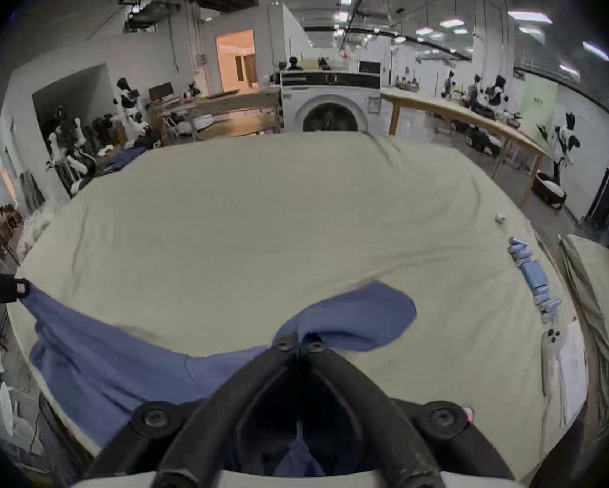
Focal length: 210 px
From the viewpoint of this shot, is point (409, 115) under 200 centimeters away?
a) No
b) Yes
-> a
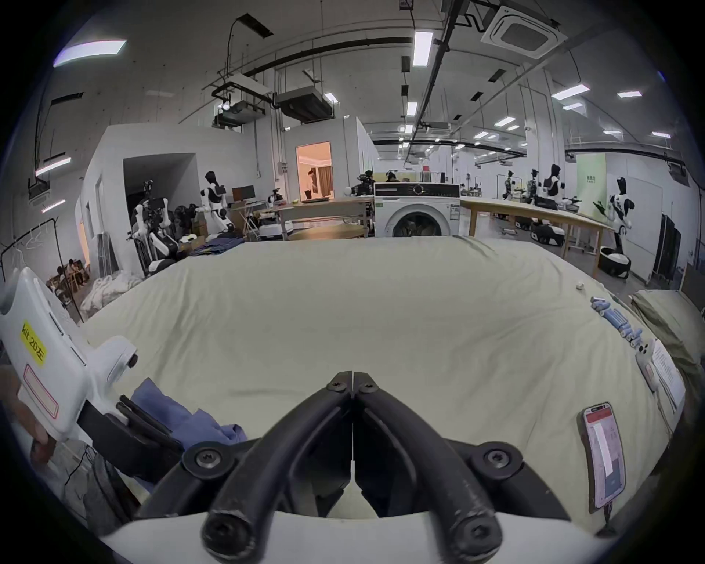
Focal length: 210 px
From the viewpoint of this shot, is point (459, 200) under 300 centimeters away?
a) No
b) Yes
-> b
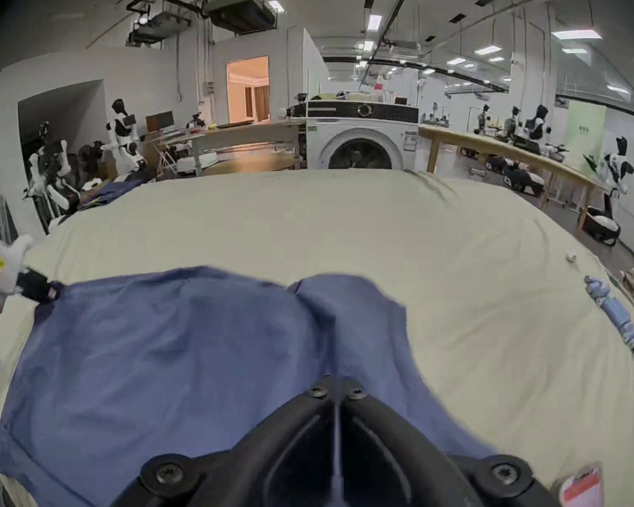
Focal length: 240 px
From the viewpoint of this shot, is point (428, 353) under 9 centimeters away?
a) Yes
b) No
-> b
